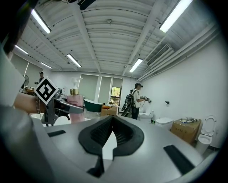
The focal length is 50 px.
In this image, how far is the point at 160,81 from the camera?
6.598ft

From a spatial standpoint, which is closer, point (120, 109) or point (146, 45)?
point (146, 45)

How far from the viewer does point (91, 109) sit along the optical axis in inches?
112.91

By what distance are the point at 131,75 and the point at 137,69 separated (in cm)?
71.0

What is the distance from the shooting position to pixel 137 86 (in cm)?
166.8

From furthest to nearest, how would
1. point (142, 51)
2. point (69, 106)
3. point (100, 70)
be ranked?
point (100, 70) > point (142, 51) > point (69, 106)

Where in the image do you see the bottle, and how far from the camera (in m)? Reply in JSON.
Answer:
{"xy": [74, 101], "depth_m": 0.164}

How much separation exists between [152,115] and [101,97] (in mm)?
3154

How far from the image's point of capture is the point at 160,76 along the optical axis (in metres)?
2.064

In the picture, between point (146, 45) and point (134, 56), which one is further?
point (134, 56)

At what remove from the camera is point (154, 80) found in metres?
2.474

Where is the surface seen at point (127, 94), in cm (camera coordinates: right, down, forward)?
(91.6, 32.3, 369.9)

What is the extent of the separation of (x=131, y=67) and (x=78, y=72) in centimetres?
387.2

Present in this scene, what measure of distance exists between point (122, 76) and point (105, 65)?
58.71 inches

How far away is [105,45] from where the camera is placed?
1.620 metres

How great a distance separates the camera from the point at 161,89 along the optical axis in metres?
1.939

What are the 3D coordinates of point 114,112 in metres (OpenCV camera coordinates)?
(-0.005, 1.019, 2.297)

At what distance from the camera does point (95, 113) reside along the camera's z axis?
265.1 centimetres
